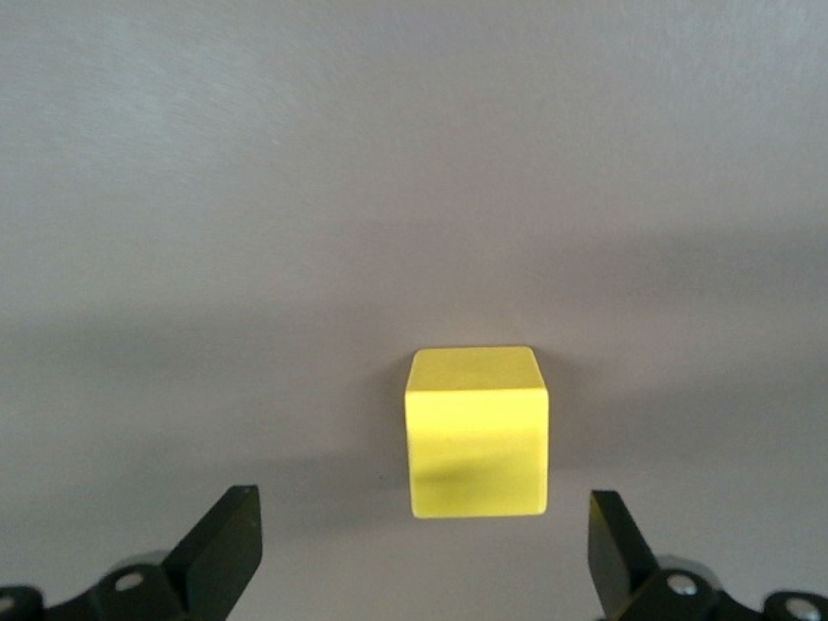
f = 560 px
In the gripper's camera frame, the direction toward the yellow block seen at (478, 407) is up.
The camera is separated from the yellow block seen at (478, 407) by 19 cm.
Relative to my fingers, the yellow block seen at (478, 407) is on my right.
